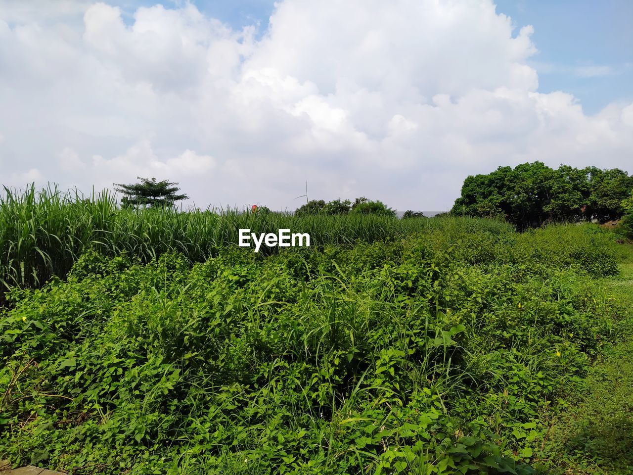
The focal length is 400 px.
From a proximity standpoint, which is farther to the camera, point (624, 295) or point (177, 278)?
point (624, 295)

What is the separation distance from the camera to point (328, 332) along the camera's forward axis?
2.75m

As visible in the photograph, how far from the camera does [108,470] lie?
88.1 inches

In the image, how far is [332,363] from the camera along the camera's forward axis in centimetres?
271

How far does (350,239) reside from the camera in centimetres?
783

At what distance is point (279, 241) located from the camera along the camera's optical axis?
6.62 meters

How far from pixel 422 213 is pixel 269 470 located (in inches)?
730

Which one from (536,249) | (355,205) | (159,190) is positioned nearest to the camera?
(536,249)

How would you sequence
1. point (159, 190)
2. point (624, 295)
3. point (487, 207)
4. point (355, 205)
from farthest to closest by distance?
point (159, 190), point (487, 207), point (355, 205), point (624, 295)

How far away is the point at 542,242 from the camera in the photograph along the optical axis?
31.3 ft

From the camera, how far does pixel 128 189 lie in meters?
40.0

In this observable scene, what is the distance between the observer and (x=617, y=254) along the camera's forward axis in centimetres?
1033

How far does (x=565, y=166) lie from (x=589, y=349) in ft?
88.4

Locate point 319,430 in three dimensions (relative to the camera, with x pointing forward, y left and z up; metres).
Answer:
(2.32, -0.02, -1.11)

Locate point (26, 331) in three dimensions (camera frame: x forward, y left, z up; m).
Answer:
(3.28, 2.35, -0.76)

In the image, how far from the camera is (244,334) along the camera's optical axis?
9.50 feet

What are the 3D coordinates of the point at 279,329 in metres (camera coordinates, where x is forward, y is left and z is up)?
(2.87, 0.27, -0.66)

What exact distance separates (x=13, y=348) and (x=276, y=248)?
3.86 m

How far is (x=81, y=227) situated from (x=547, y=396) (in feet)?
17.5

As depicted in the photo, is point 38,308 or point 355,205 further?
point 355,205

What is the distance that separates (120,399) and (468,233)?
10.2m

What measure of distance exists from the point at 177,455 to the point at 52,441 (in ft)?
3.09

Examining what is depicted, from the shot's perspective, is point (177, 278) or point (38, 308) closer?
point (38, 308)
